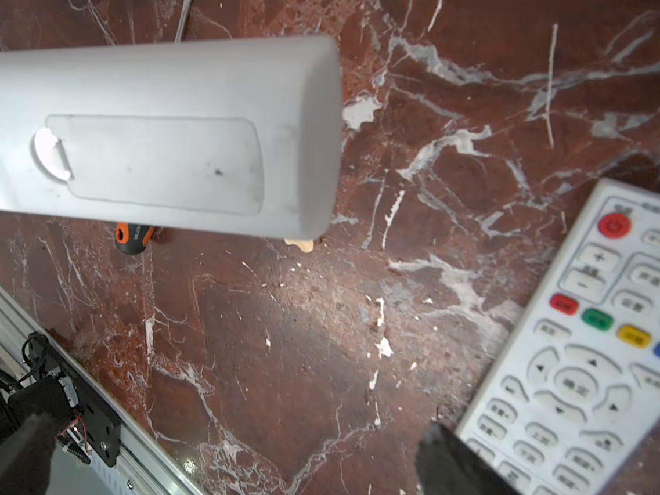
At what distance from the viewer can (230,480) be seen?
339 millimetres

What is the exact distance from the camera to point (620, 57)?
17.1 cm

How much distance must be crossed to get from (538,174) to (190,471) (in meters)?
0.359

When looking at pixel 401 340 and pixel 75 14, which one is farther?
pixel 75 14

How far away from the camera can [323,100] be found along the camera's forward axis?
0.089 meters

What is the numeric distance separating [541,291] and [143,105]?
16.9 cm

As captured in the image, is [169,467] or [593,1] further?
[169,467]

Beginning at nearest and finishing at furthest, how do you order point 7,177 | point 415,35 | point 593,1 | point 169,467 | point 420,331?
point 7,177 < point 593,1 < point 415,35 < point 420,331 < point 169,467

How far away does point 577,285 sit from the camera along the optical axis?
0.590 feet

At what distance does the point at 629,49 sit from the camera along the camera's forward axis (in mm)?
170

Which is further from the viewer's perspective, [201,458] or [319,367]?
[201,458]

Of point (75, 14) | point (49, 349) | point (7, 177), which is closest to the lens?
point (7, 177)

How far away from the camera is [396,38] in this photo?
7.76 inches

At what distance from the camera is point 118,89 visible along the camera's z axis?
84 mm

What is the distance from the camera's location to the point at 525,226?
7.81 inches

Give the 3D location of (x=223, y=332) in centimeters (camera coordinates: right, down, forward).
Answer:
(-8.5, 6.2, 30.1)

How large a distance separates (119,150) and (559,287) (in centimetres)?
17.1

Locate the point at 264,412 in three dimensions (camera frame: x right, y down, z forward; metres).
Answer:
(-0.052, 0.115, 0.301)

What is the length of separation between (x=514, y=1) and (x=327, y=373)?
0.676 feet

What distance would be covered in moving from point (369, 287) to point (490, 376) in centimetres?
6.7

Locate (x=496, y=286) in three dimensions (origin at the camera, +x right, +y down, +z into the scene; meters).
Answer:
(0.072, 0.016, 0.210)

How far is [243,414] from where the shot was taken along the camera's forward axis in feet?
1.026

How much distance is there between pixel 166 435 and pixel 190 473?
39 millimetres
